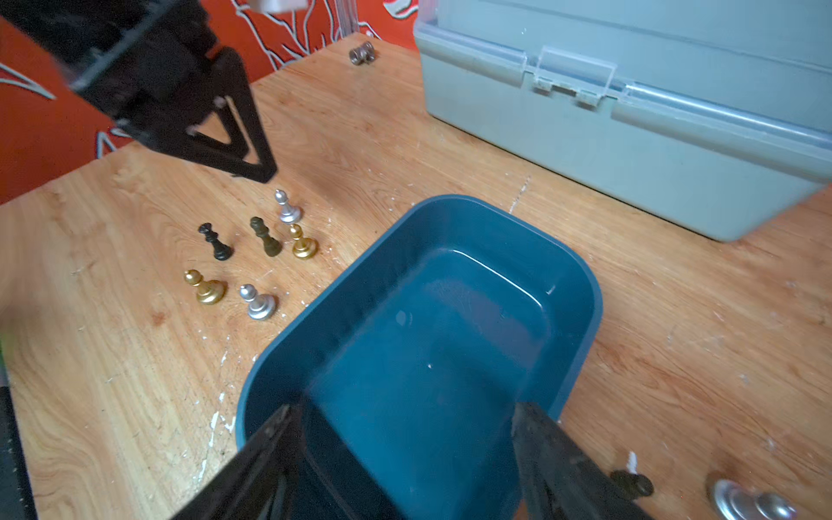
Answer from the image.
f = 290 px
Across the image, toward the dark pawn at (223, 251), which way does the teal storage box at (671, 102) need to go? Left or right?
left
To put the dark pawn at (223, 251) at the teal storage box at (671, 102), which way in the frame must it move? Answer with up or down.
up
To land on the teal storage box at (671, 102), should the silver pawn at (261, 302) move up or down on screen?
up
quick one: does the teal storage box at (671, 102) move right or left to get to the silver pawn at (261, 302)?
left
